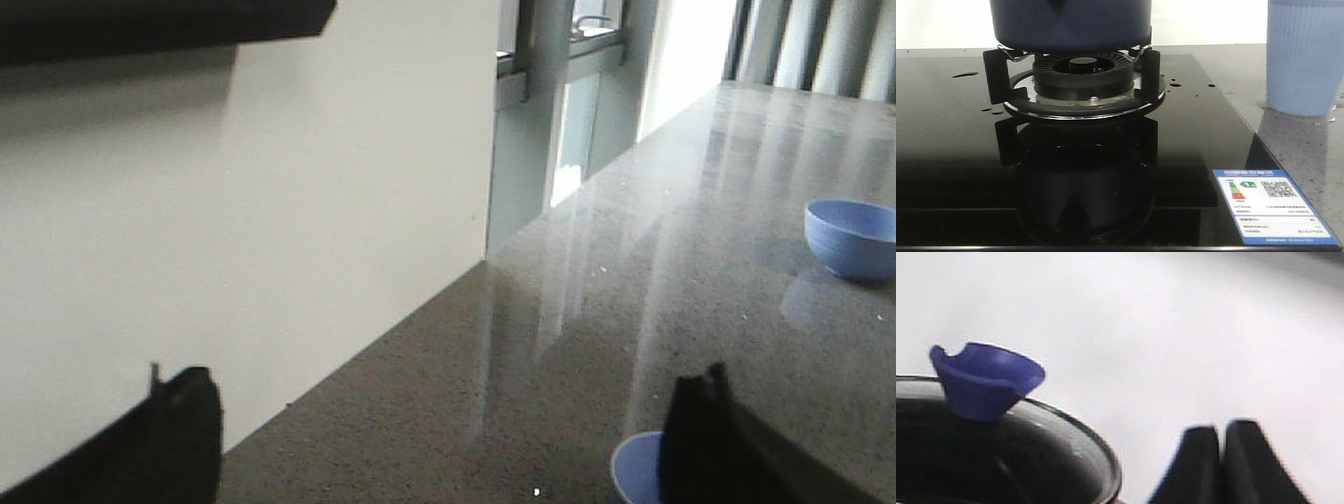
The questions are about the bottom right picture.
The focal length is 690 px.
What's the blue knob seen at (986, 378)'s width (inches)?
Somewhere near 2.0 inches.
